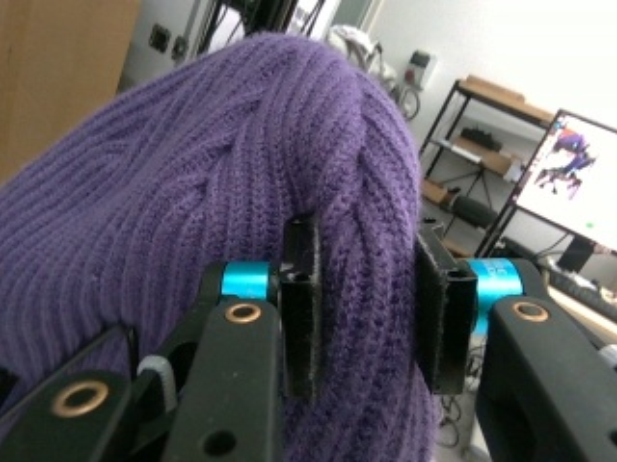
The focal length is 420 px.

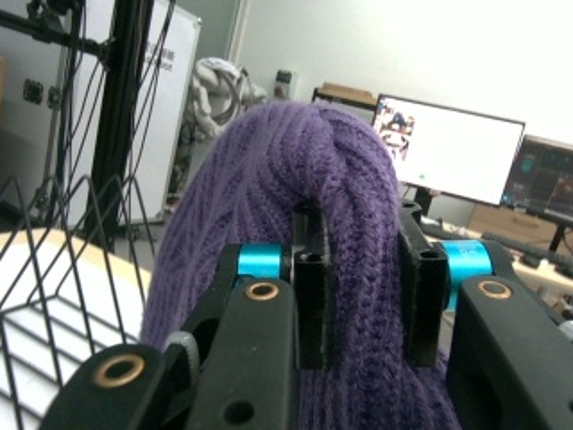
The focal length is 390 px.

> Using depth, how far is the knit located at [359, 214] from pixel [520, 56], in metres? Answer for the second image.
3.16
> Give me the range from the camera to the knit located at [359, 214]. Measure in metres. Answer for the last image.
0.09
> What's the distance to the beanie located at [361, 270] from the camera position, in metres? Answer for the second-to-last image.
0.09
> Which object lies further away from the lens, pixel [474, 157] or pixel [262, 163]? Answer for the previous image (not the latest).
pixel [474, 157]
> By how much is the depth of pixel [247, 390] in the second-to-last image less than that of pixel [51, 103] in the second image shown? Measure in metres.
1.88
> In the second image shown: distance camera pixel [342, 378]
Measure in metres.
0.08
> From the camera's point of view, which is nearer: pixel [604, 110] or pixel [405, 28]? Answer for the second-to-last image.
pixel [604, 110]
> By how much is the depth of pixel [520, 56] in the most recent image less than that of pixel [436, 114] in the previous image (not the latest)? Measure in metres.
0.59
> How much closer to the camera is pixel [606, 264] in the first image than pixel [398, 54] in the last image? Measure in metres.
0.61
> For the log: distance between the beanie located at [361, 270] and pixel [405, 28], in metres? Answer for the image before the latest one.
3.62
